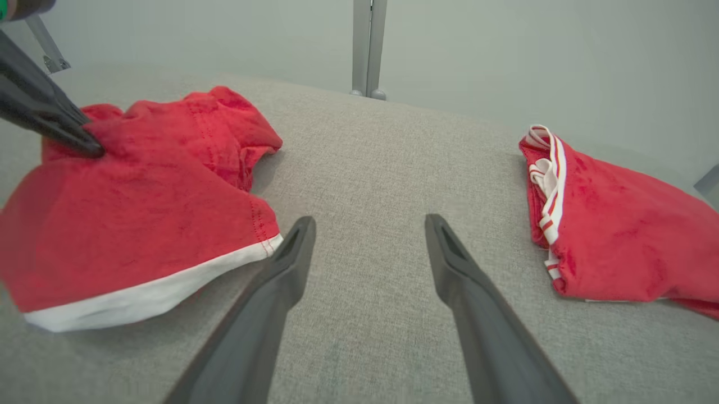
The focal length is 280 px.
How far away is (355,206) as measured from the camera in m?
0.236

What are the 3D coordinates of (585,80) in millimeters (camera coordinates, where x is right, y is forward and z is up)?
(467, 554, 247)

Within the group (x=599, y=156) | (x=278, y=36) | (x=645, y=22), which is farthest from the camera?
(x=278, y=36)

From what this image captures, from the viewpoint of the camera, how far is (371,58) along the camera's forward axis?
642mm

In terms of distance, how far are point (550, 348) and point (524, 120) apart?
612 millimetres

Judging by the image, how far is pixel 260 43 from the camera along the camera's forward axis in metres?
0.667

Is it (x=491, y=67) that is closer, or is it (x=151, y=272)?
(x=151, y=272)

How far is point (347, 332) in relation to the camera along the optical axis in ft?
0.560

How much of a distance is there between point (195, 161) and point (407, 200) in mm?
163

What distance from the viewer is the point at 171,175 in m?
0.157

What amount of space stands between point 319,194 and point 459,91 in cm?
53.9

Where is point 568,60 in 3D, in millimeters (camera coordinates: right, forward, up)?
(420, 539, 280)

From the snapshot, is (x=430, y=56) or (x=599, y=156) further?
(x=430, y=56)

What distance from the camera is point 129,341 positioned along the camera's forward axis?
0.165m

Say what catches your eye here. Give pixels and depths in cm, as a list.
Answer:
- garment (140, 197): 14.9 cm

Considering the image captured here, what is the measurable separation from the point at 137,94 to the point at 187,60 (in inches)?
18.13

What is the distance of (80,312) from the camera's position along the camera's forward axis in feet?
0.432

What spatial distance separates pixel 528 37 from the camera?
0.533 m
